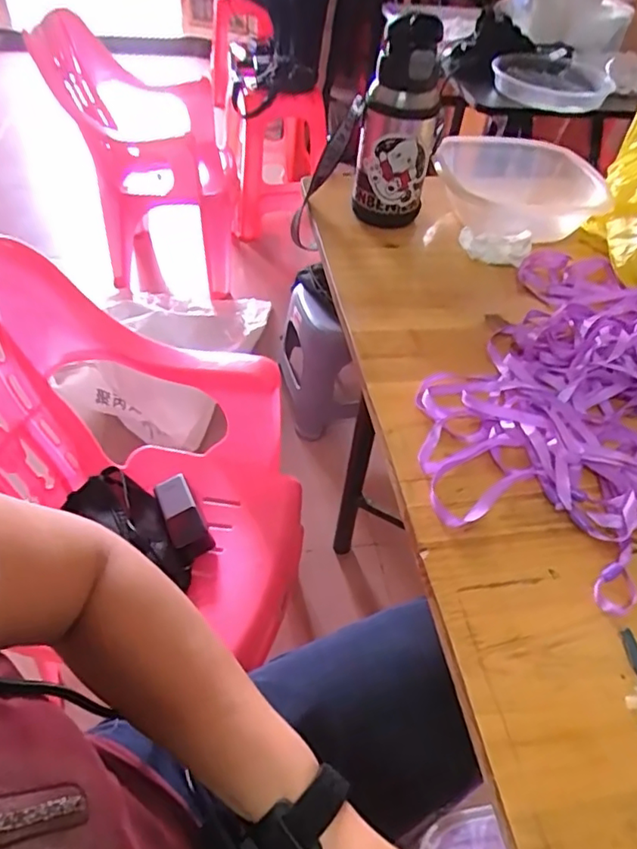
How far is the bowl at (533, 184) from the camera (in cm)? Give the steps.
Opposite edges: (443, 182), (611, 199)
Actual size: about 22.6 cm
Apparent size = sqrt((611 - 443)^2 + (199 - 182)^2) = 169 px
Focal length: about 580 px
Distance from the camera = focal length * actual size / apparent size = 580 * 22.6 / 169 = 77.6 cm
